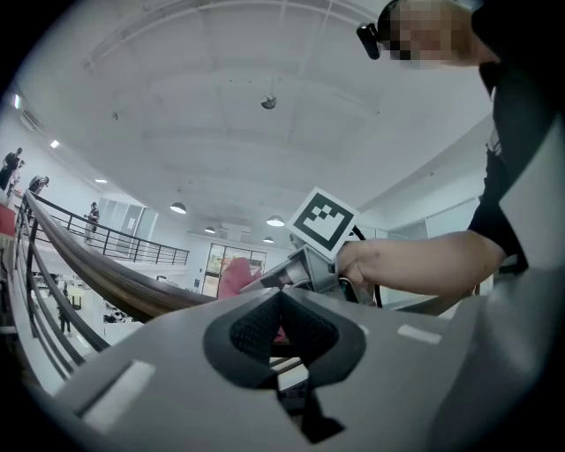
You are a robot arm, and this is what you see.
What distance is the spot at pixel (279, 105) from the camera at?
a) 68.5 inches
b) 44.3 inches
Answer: a)
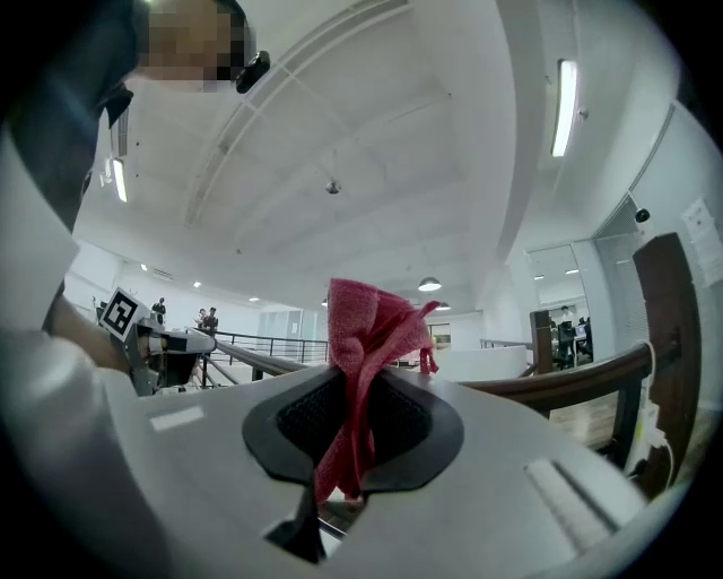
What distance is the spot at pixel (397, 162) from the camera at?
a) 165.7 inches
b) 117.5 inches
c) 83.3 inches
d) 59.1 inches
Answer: c)
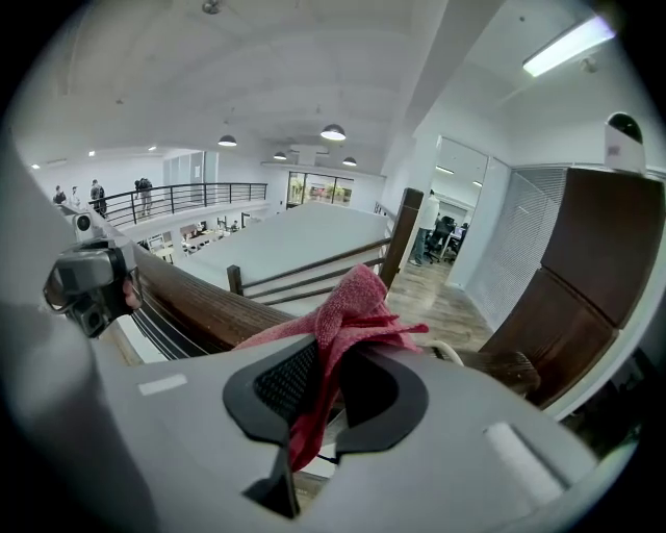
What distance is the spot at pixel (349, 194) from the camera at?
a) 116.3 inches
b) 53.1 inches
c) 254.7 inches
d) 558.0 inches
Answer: c)
